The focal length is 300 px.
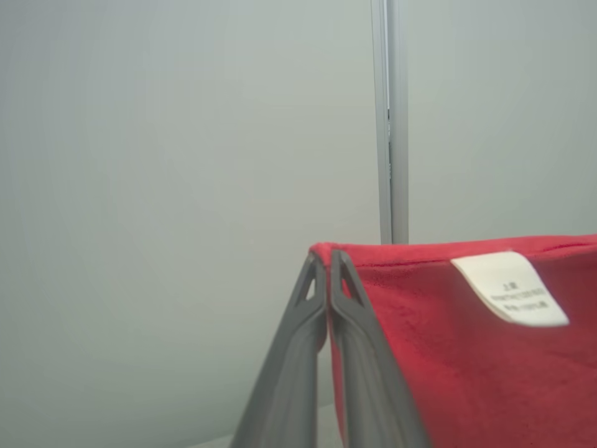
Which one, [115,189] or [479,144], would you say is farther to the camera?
[479,144]

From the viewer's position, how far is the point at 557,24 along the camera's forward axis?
669 mm

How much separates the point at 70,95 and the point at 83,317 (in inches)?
14.81

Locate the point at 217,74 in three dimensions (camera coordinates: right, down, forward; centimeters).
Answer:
(-13.9, -26.1, 55.7)

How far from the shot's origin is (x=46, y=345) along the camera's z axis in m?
0.56

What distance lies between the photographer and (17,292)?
54.2 centimetres

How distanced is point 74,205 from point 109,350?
0.903 ft

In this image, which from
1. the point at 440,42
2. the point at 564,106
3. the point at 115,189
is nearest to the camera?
the point at 115,189

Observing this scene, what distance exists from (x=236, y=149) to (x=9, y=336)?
20.23 inches

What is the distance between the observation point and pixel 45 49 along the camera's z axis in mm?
494

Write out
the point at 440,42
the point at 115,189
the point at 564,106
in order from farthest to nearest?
1. the point at 564,106
2. the point at 440,42
3. the point at 115,189

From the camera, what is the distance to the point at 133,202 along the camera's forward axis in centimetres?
56.2

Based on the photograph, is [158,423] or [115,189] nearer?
[115,189]

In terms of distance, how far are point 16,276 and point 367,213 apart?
2.135 feet

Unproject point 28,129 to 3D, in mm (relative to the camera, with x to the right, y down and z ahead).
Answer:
(-420, -148, 509)

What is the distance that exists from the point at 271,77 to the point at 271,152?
135 mm

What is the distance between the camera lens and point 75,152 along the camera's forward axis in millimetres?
530

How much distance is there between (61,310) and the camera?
56.3 centimetres

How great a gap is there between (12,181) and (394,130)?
69.2 centimetres

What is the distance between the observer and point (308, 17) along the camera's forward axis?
57.1 centimetres

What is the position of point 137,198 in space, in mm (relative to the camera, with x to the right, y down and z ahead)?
(-279, -43, 564)

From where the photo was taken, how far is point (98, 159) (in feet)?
1.77

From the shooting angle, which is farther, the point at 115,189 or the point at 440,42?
the point at 440,42
